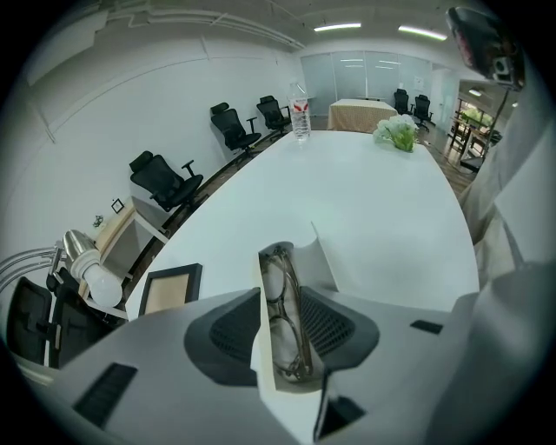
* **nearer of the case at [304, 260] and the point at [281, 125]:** case at [304, 260]
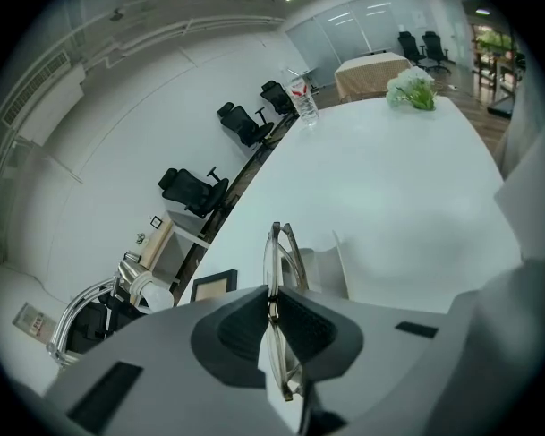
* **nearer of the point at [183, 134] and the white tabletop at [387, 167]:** white tabletop at [387, 167]
